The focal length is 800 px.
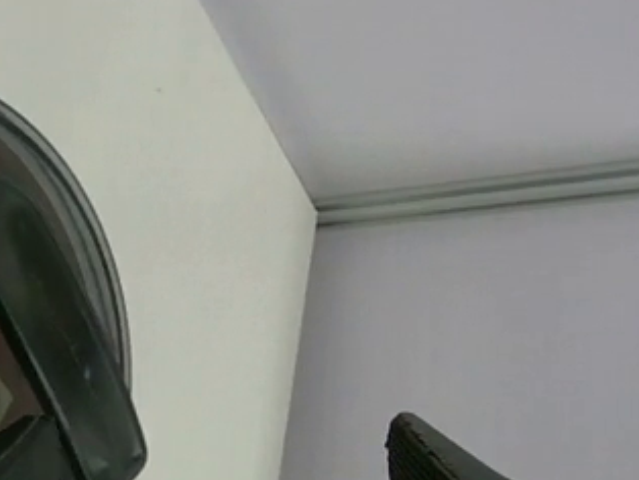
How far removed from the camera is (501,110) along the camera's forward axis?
0.856 meters

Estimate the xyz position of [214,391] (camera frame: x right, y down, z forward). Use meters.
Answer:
(-0.093, 0.134, 0.690)

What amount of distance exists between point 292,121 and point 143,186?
0.314 m

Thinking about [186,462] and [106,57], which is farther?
[186,462]

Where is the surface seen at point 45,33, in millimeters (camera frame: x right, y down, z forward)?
(-178, -134, 514)

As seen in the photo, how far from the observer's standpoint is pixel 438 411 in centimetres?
83.9

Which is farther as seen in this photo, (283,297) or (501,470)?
(283,297)

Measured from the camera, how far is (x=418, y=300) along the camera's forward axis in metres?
0.922

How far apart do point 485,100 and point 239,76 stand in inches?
9.80

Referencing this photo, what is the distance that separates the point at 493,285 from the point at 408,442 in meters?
0.787

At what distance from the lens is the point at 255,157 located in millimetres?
824

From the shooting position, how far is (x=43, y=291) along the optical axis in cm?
16.1

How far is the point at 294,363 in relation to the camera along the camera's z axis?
0.875 meters

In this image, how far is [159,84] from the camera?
65.1cm

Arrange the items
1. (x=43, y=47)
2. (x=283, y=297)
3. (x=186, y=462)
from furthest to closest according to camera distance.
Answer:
(x=283, y=297) → (x=186, y=462) → (x=43, y=47)

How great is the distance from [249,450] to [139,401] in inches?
7.95

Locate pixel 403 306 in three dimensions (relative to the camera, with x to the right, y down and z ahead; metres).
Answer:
(0.094, 0.077, 0.923)

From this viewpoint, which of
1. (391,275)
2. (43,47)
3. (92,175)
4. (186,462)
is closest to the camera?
(43,47)

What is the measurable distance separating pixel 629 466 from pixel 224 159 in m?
0.470

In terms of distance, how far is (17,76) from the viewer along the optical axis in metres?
0.481

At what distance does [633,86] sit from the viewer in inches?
32.03

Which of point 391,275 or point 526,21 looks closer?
point 526,21

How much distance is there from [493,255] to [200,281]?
0.380 m
